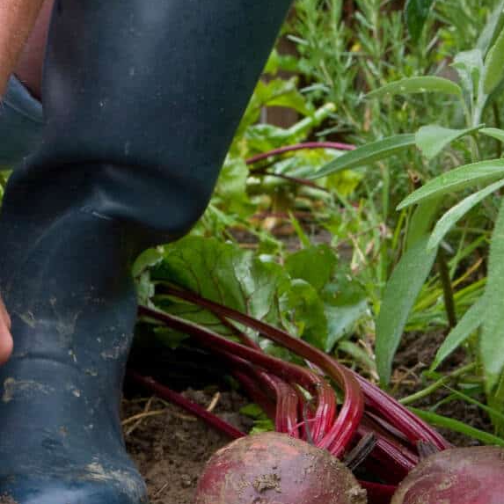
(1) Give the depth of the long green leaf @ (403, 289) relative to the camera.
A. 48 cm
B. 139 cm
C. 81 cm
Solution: C. 81 cm
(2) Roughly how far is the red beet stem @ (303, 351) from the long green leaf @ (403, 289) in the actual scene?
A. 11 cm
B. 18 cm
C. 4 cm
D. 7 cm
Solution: A. 11 cm
